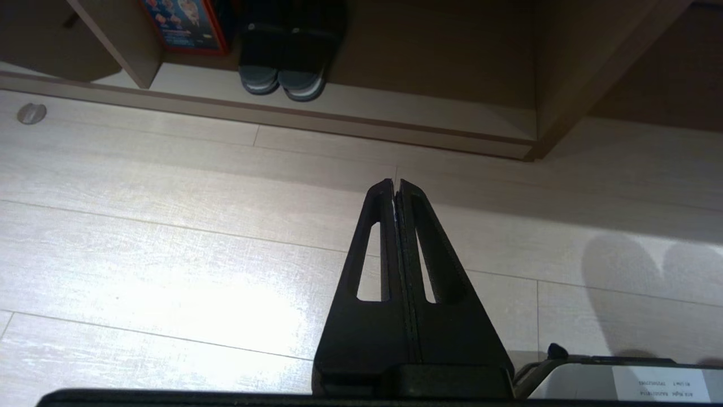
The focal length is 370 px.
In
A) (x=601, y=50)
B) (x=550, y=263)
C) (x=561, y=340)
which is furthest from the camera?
(x=550, y=263)

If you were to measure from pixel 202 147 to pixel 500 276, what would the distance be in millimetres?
657

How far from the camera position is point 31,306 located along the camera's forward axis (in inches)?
25.81

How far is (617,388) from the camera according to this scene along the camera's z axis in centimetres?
39.7

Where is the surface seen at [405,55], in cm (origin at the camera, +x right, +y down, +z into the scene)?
(9.1, -32.1, 77.8)

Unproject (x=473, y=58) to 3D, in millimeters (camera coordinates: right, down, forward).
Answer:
(233, -313, 775)

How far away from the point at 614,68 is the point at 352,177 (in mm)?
469

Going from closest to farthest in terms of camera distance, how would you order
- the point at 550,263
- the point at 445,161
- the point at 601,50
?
the point at 601,50 → the point at 550,263 → the point at 445,161

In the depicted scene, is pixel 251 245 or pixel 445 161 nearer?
pixel 251 245

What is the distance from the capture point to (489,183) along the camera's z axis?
75.7cm

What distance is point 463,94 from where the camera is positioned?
2.441 ft

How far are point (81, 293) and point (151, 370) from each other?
20.1cm

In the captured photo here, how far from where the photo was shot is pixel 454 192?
0.75 meters

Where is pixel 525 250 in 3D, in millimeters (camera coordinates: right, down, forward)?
(313, 83, 707)

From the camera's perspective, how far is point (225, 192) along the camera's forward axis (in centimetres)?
74.2

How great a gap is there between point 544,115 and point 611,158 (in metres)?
0.22

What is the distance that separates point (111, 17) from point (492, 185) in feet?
2.49

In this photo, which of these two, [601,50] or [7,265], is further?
[7,265]

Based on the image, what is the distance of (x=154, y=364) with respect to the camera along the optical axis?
62.5cm

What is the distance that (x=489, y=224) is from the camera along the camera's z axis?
28.56 inches

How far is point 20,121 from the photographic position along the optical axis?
31.23 inches

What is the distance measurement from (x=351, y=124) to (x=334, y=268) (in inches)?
11.39
